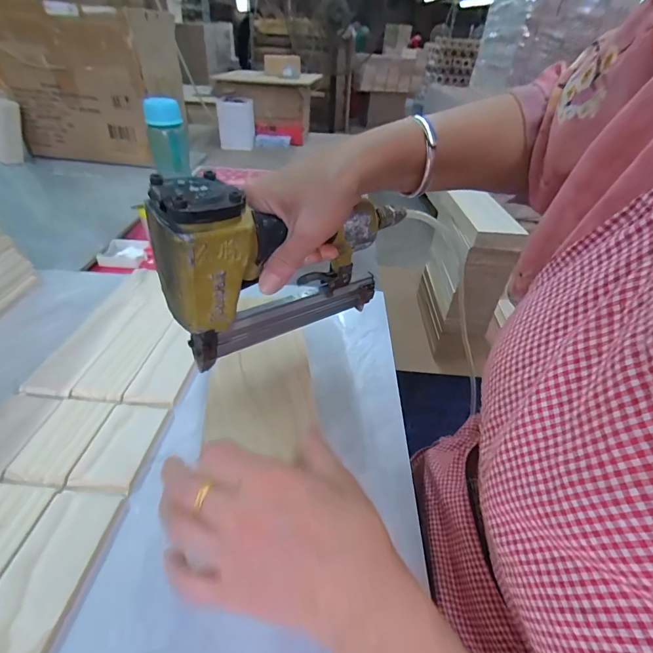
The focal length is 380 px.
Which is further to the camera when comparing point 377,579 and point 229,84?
point 229,84

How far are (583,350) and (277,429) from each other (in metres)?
0.27

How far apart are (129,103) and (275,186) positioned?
96.7 cm

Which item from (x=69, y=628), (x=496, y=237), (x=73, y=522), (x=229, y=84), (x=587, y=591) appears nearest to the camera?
(x=587, y=591)

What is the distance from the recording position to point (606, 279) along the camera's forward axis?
172 mm

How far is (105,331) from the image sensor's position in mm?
503

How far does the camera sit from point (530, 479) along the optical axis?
162mm

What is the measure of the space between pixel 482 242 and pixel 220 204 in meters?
0.62

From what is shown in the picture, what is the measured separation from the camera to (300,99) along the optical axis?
4.415 ft

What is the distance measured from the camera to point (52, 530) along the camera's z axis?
0.30 meters

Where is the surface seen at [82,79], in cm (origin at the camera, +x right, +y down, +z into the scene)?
(-62.1, -62.9, 95.9)

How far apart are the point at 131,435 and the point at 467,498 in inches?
12.86

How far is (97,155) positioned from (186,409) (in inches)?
41.33

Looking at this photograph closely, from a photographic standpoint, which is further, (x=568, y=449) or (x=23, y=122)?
(x=23, y=122)

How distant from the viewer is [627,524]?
4.82 inches

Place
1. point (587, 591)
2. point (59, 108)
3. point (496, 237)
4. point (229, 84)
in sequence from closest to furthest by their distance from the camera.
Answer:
point (587, 591) → point (496, 237) → point (59, 108) → point (229, 84)

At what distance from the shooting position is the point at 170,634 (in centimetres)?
26.4

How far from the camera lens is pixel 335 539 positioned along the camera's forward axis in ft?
0.66

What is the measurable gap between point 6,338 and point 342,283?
451mm

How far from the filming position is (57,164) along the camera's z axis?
42.01 inches

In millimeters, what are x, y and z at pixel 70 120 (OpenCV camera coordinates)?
(-692, -557, 1016)

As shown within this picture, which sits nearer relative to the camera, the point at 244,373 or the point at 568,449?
the point at 568,449

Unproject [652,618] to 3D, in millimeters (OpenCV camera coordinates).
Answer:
(105, 94, 121)
